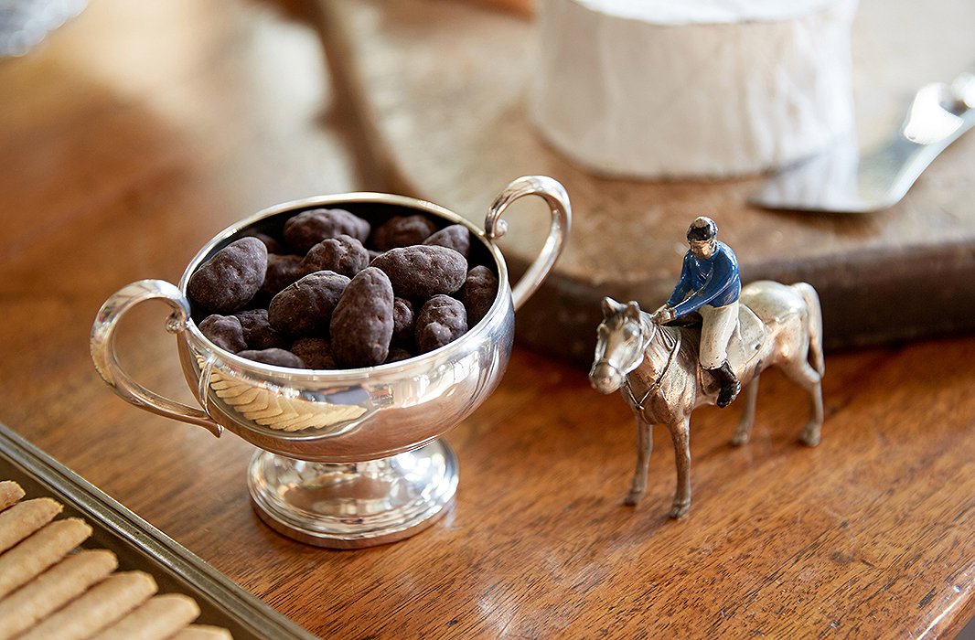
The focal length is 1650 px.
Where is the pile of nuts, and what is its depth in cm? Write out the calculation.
Position in the image: (341, 291)
Edges: (192, 302), (497, 282)
Size in the image = sqrt((497 - 192)**2 + (302 - 282)**2) = 306 px
Real size ~ 8.5 cm
Depth = focal length * real size / size in the image = 1650 * 8.5 / 306 = 45.8 cm
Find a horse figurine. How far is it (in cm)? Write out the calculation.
Position in the image: (689, 386)
Edges: (601, 391), (821, 329)
Size in the image = sqrt((821 - 601)**2 + (391 - 329)**2) = 229 px
Real size ~ 6.4 cm
Depth = focal length * real size / size in the image = 1650 * 6.4 / 229 = 46.1 cm
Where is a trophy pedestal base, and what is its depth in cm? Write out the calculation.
Position in the image: (353, 496)
Edges: (251, 501), (456, 489)
Size in the image = sqrt((456 - 251)**2 + (501 - 489)**2) = 205 px
Real size ~ 6.1 cm
Depth = focal length * real size / size in the image = 1650 * 6.1 / 205 = 49.1 cm
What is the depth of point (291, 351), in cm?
45.0
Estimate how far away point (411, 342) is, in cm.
45.5
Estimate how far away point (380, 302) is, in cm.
44.0
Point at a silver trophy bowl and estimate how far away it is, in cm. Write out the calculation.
Position in the image: (344, 414)
Edges: (118, 395), (547, 273)
Size in the image = sqrt((547 - 118)**2 + (395 - 273)**2) = 446 px
Real size ~ 12.2 cm
Depth = focal length * real size / size in the image = 1650 * 12.2 / 446 = 45.1 cm
